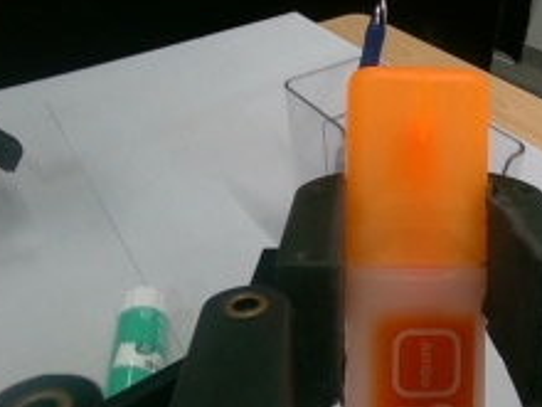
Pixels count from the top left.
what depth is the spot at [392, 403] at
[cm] The distance between the lens and the spot at [392, 403] is 9.1 centimetres.
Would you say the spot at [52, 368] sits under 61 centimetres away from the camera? Yes
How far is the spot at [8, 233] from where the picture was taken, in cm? Measured from the camera, the spot at [8, 233] is 39.0 centimetres away.
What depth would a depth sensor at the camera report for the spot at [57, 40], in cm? The range from the camera to the spot at [57, 40] is 99.8 centimetres.
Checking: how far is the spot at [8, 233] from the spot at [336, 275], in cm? The distance separating the spot at [8, 233] and the spot at [336, 275] is roughly 36.3 centimetres.
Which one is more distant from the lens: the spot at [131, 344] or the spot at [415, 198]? Between the spot at [131, 344] and the spot at [415, 198], the greater distance from the camera belongs to the spot at [131, 344].
